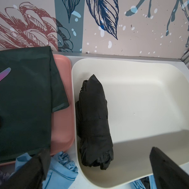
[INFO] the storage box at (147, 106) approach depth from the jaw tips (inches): 8.8
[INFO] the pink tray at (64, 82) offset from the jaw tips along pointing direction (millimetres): 226
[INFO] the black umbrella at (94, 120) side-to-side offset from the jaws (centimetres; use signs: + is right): -1.3
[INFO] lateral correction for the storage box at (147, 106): right
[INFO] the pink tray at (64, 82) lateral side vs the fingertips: left
